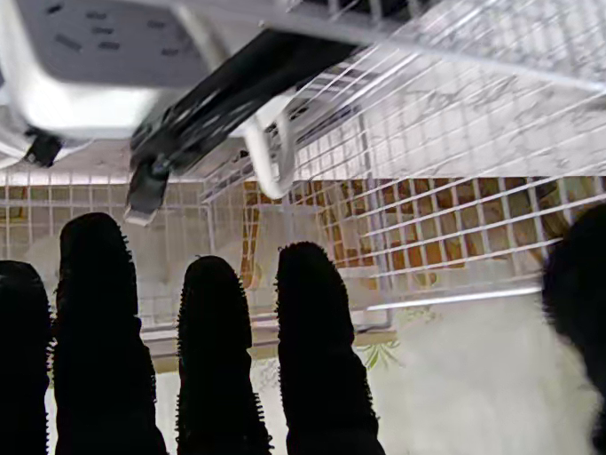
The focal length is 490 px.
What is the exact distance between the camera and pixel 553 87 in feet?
1.41

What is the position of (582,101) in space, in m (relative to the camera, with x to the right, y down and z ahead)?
(0.240, -0.109, 0.465)

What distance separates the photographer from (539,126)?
1.730ft

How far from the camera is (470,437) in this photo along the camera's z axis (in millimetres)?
793

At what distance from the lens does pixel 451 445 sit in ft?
2.54

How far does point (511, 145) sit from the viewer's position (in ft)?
1.89

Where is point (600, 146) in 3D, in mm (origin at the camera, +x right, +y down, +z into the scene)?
(344, -94, 629)

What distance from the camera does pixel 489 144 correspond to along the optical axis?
564 millimetres

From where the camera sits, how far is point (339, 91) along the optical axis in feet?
1.21

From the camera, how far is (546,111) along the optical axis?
1.582 ft

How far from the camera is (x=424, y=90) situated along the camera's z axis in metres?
0.39
